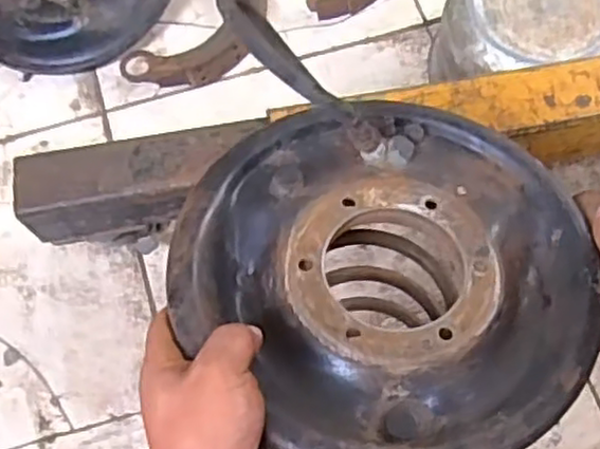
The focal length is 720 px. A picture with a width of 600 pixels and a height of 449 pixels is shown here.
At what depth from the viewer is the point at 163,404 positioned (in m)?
0.381

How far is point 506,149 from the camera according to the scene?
1.667 feet

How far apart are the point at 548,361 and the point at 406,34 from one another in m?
0.574

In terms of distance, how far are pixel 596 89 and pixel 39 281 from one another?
0.606 meters

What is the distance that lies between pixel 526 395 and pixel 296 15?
26.02 inches

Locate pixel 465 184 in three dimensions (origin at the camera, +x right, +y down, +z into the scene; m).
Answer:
(0.118, -0.028, 0.500)

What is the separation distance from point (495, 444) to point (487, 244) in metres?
0.140

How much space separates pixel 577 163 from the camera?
80.8cm

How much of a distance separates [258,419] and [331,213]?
6.09 inches

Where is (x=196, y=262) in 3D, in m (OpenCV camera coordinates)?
(-0.060, 0.024, 0.459)

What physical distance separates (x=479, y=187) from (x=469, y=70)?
30.1 centimetres

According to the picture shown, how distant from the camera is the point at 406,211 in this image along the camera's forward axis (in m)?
0.487

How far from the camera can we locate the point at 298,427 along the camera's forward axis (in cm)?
39.0

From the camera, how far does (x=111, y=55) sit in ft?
3.032

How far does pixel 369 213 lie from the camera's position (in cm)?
48.7

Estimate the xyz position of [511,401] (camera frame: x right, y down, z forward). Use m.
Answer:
(0.126, 0.105, 0.409)

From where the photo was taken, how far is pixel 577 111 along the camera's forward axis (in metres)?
0.652

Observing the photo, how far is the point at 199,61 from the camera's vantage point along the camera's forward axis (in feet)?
2.887
